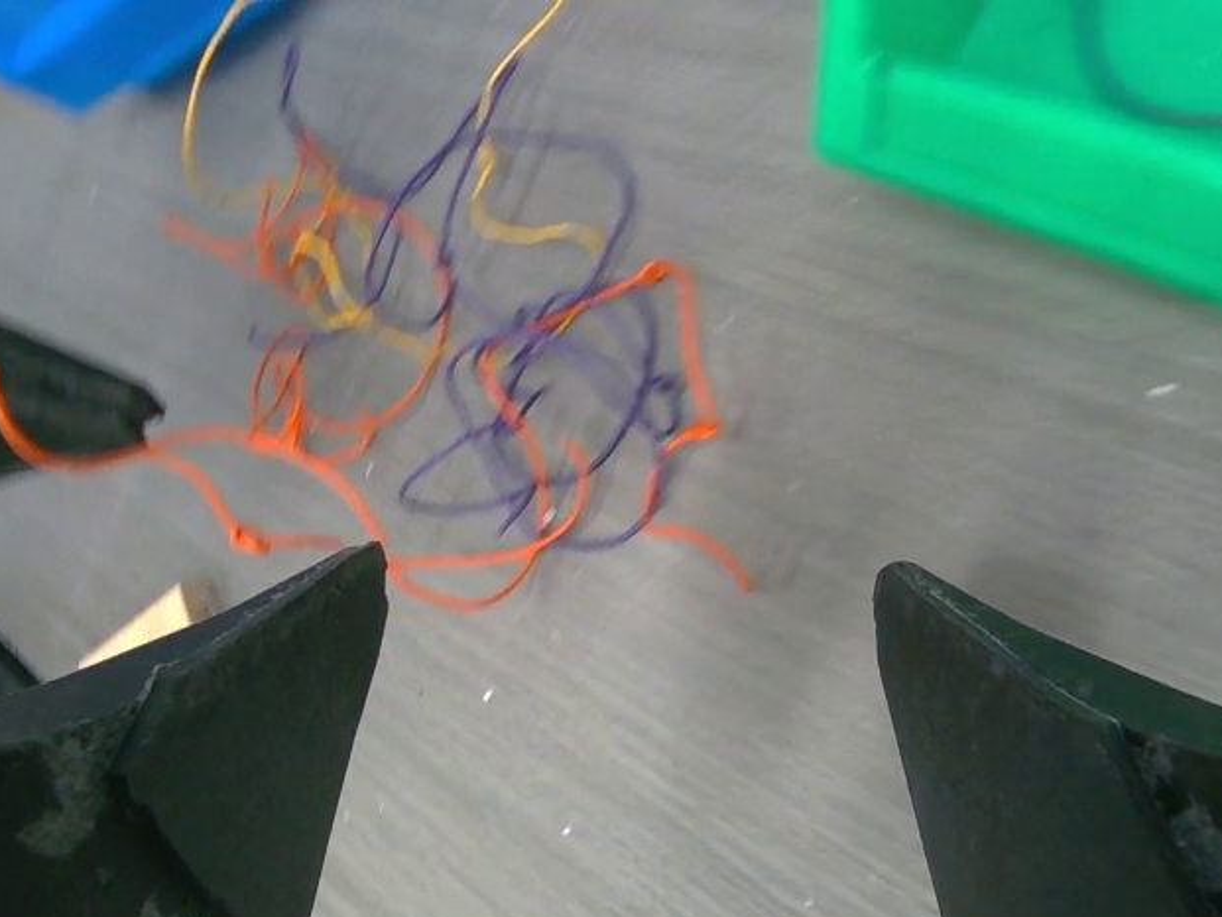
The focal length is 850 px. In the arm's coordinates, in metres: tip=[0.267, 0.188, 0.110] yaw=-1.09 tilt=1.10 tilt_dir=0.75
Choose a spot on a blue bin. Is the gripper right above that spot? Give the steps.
Blue bin: pixel (61, 48)
Where the gripper would land: (796, 585)
Gap right in the picture ≈ -0.282 m
Gap up in the picture ≈ 0.215 m
Picture right, in the arm's axes = (cos(yaw), sin(yaw)) = (cos(-1.09), sin(-1.09)) = (0.462, -0.887)
Picture up, in the arm's axes = (-sin(yaw), cos(yaw)) = (0.887, 0.462)
Move = gap right * picture right + gap up * picture up = -0.282 * (0.462, -0.887) + 0.215 * (0.887, 0.462) = (0.060, 0.349) m
Goal = tip + move = (0.267, 0.188) + (0.060, 0.349) = (0.327, 0.537) m
Distance to move = sqrt(0.060^2 + 0.349^2) = 0.354 m
Lined up (within 0.02 m)? 0.354 >= 0.02, so no
